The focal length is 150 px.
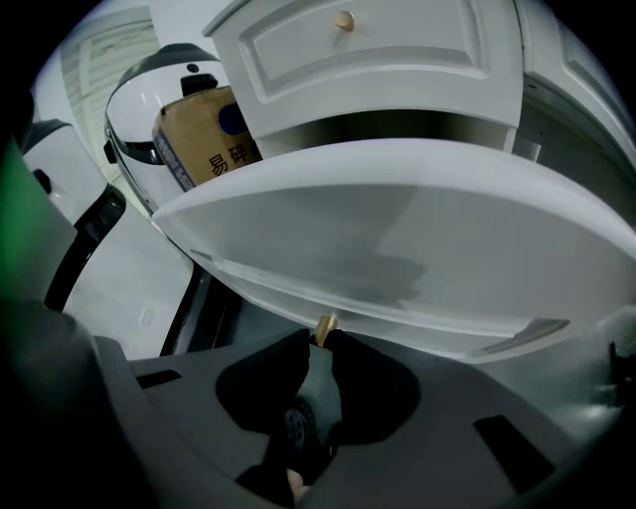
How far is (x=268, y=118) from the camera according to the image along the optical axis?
176 mm

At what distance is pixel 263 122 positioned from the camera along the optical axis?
18.3cm

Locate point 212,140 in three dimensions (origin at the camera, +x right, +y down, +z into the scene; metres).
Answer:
(-0.225, -0.236, 0.227)

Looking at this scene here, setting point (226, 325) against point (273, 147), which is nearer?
point (273, 147)

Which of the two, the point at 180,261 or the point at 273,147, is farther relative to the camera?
the point at 180,261

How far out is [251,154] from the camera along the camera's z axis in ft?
1.034

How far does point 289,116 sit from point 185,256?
672 millimetres

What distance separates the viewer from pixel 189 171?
0.225 m

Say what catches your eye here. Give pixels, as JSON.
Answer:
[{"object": "cabinet", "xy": [565, 70]}, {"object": "small brass knob", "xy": [326, 325]}, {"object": "door", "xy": [397, 250]}, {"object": "drawer", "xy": [377, 49]}]

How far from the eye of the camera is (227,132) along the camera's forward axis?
24.3 cm

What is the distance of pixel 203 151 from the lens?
0.223 metres

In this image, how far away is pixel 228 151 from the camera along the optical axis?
10.45 inches

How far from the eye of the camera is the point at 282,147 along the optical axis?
21.2 cm

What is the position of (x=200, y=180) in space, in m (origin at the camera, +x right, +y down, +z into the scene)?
(-0.249, -0.153, 0.244)

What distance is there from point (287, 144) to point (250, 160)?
0.574ft

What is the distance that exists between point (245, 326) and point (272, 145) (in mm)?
674

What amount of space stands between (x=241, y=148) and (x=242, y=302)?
65.9 centimetres
